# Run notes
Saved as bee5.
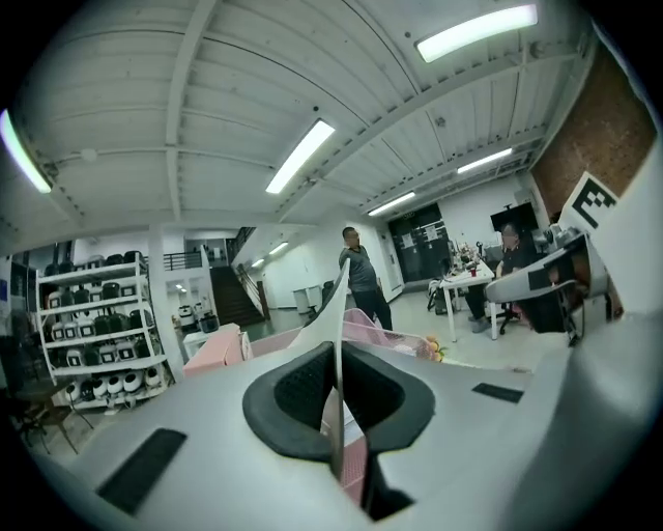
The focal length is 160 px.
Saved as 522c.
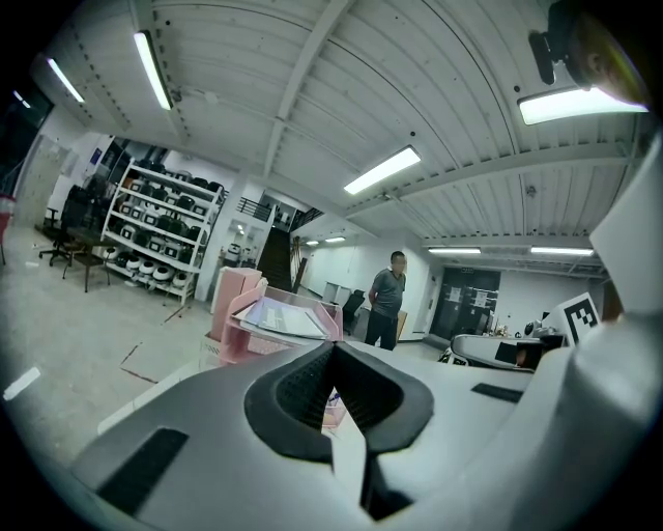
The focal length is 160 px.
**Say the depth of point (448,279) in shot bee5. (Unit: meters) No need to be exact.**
Approximately 1.7 meters.

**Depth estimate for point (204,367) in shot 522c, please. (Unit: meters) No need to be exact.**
Close to 0.3 meters.

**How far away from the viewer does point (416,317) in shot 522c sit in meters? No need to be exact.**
I'd say 4.1 meters.

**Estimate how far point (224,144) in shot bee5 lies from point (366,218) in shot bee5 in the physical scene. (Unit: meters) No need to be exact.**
It's about 3.8 meters.

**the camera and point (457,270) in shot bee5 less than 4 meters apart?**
yes

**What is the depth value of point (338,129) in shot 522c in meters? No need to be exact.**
Roughly 1.6 meters.

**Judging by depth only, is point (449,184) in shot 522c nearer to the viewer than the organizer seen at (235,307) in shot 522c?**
no

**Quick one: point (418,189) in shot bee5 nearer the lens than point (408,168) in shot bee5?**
no

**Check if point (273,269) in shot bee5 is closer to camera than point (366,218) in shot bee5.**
no

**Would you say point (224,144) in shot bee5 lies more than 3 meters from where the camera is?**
no

